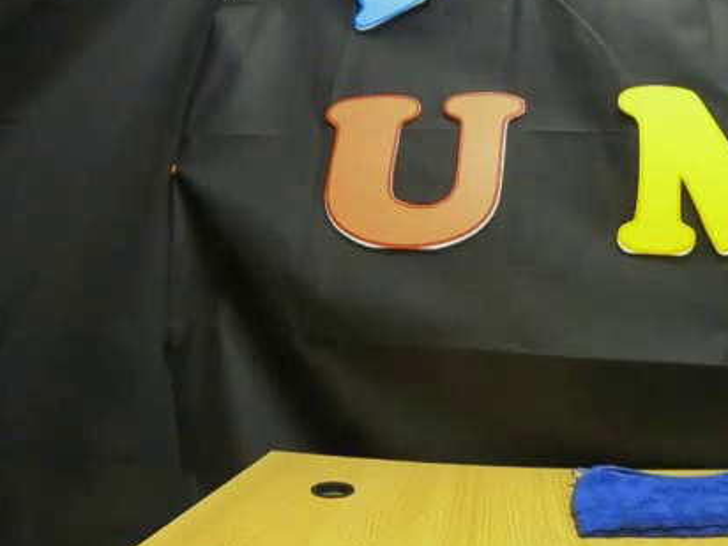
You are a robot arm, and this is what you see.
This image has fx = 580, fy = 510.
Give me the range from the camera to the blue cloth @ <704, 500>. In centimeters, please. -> 48.1 centimeters.
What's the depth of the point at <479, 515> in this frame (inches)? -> Close to 21.3 inches.
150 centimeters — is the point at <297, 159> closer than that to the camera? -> yes
